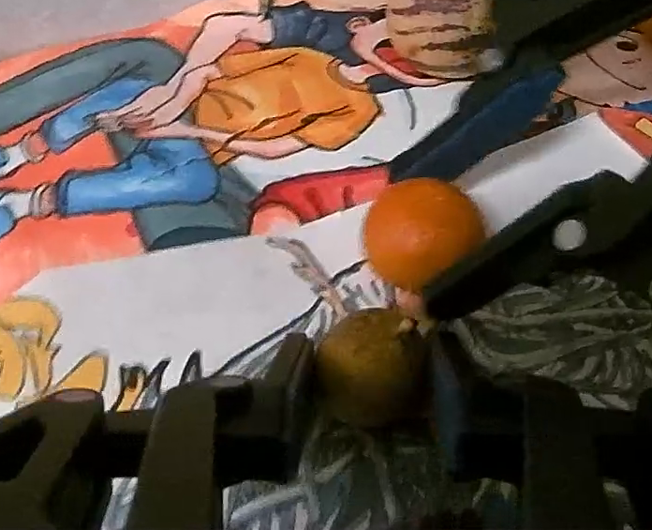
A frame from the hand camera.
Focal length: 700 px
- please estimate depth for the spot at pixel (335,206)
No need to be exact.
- 22 cm.
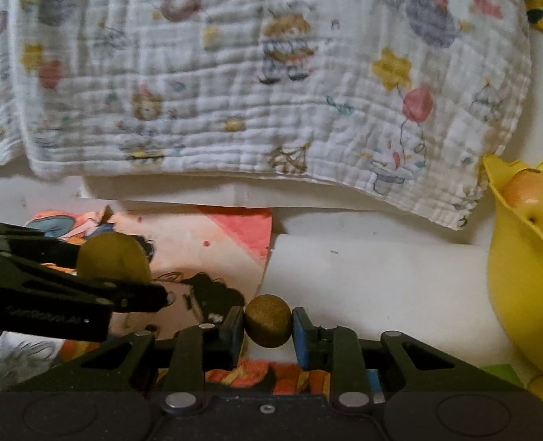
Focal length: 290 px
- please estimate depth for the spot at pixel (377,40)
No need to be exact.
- 16 cm.
